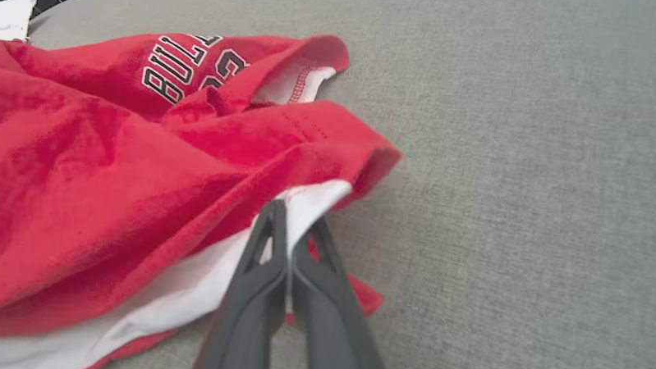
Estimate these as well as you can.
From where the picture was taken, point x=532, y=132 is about 0.17 meters away.
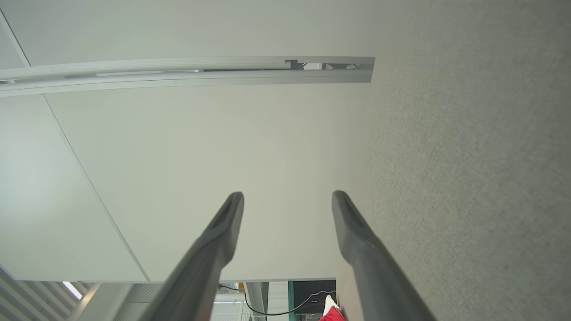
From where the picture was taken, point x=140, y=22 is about 0.58 meters away.
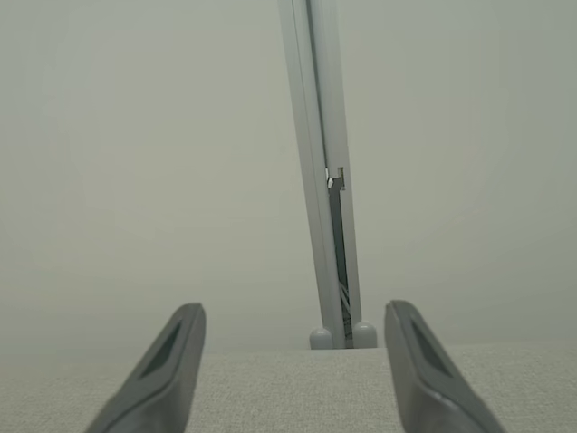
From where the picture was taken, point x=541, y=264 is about 0.66 meters away.
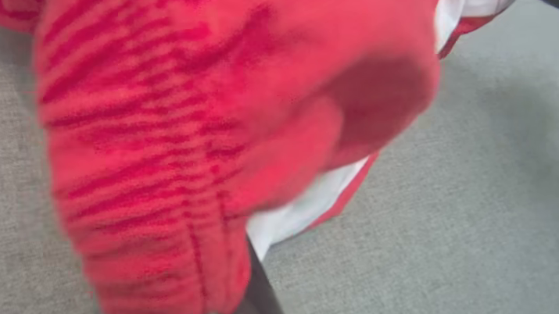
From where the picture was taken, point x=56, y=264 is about 0.11 meters away.
